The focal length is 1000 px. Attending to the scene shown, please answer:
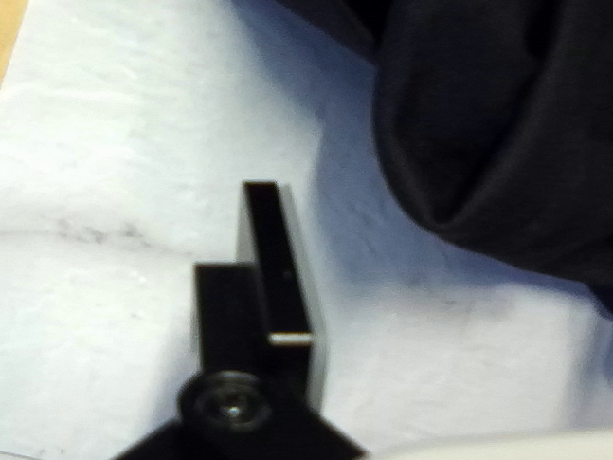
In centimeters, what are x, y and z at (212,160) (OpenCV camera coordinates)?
(-1.9, -1.4, 19.5)

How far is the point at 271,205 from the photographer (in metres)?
0.138

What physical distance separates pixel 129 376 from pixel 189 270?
24 millimetres

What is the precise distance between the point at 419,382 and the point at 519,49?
8.8cm

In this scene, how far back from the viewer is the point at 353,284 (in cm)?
21.4

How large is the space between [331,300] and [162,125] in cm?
5.3

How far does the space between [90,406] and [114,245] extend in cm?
3.3

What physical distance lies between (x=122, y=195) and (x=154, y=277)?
18 mm

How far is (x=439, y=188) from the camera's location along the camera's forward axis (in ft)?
0.552

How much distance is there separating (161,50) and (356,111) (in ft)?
0.142

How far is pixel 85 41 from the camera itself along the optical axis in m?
0.180

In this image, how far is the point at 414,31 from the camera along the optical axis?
157 millimetres

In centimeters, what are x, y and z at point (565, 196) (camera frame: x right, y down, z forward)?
(4.5, -0.6, 18.5)

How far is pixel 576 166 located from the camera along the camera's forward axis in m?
0.186

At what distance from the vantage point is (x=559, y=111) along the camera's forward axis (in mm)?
174

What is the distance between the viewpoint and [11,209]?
7.07 inches

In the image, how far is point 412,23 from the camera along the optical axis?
0.156 meters

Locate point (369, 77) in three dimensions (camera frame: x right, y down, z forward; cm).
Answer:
(1.2, -3.1, 20.7)
